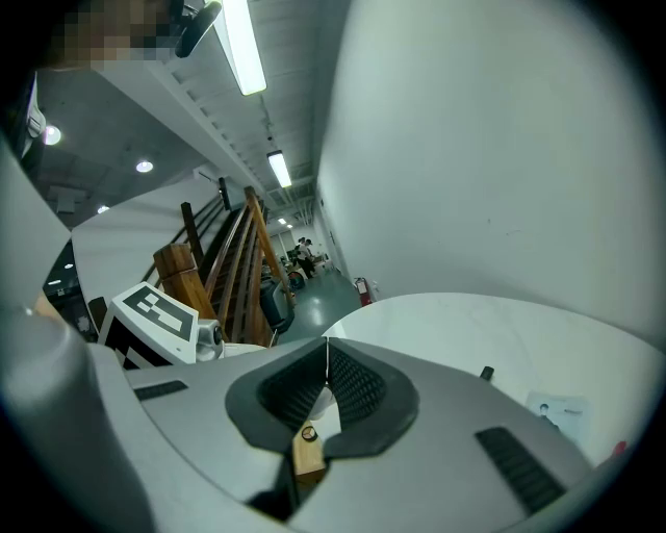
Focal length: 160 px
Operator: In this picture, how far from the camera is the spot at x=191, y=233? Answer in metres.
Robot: 2.166 metres.
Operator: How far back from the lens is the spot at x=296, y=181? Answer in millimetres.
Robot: 2742 millimetres.
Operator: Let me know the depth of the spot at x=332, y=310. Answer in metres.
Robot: 2.246 metres.
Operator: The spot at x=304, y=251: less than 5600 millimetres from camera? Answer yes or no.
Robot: Yes.
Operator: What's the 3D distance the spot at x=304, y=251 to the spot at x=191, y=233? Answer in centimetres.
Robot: 235.5 centimetres.
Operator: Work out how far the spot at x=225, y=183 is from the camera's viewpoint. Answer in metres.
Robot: 3.862 metres.
